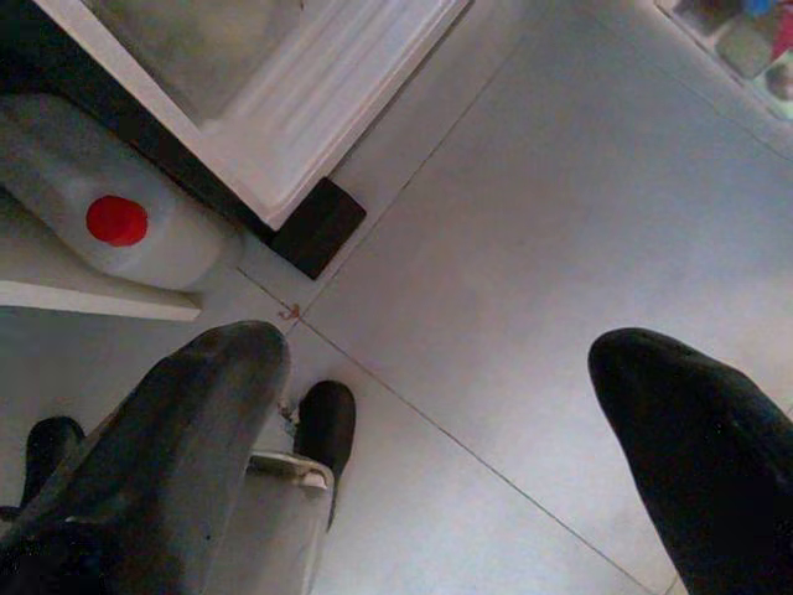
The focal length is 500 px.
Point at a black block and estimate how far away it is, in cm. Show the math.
Pixel: (319, 226)
Edge pixels: (291, 261), (346, 193)
Span in pixels = sqrt((346 - 291)^2 + (261 - 193)^2) = 87 px
Physical span ≈ 11.1 cm
Distance = focal length * physical span / span in pixels = 500 * 11.1 / 87 = 63.8 cm
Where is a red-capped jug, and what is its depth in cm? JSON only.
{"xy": [118, 223], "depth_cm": 41.6}
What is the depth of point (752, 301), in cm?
66.2
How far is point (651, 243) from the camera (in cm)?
66.8
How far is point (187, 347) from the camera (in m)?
0.08
